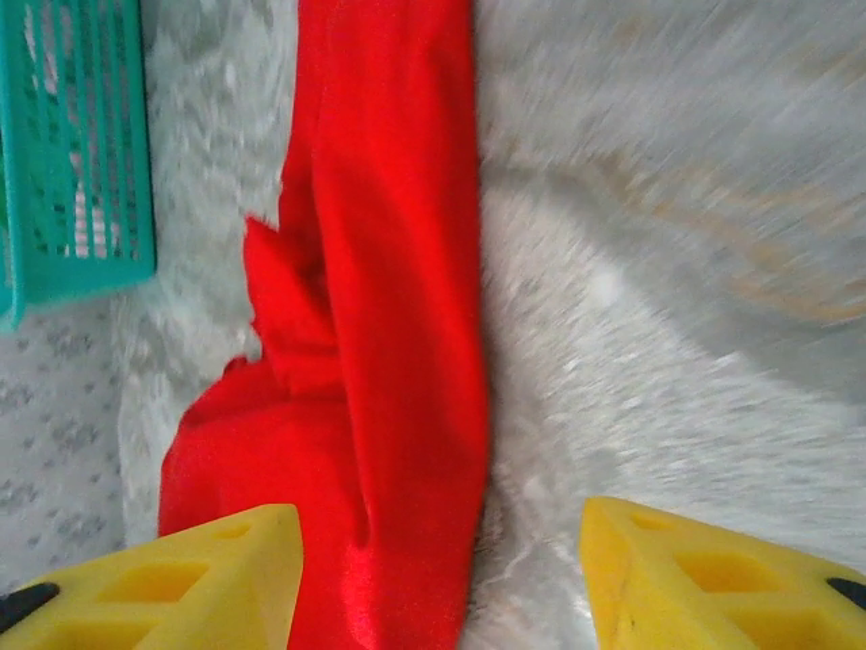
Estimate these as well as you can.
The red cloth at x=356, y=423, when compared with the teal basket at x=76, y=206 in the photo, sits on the right.
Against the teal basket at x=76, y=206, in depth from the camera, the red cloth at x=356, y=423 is closer.
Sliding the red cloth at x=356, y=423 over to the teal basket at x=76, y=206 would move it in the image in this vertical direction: up.
